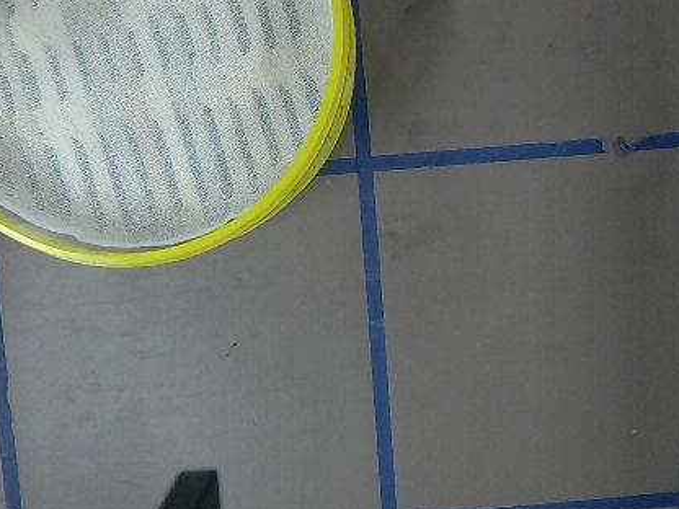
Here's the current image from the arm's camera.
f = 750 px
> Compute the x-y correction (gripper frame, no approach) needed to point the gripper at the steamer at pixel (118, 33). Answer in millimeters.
157 millimeters left, 126 millimeters up
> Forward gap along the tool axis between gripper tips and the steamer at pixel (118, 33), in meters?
0.254 meters
